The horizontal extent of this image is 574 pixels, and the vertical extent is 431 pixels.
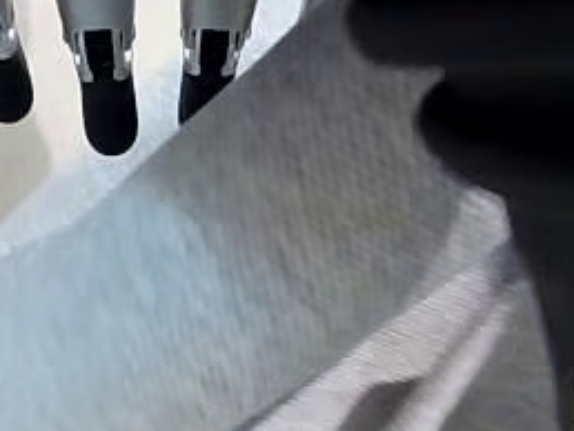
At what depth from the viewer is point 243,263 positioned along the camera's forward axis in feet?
0.387

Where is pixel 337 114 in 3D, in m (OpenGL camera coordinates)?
(0.007, 0.016, -0.115)

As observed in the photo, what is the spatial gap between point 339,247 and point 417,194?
0.014 meters

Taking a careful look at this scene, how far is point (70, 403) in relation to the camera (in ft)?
0.412

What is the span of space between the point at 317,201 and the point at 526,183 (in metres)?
0.050

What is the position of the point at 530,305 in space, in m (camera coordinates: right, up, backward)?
(0.049, -0.019, -0.160)

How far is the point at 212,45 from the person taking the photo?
0.161 metres

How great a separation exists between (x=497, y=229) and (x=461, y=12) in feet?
0.209

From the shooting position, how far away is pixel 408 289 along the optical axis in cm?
12.1

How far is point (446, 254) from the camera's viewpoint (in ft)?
0.390

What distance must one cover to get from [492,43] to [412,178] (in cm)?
5.5

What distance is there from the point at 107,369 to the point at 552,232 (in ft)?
0.262

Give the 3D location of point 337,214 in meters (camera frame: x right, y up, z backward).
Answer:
(0.008, 0.000, -0.116)

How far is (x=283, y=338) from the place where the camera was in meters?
0.119

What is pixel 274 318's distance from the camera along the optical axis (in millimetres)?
118

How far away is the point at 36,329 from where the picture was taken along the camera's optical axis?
12.9cm

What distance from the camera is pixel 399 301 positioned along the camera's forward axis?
12.1 cm
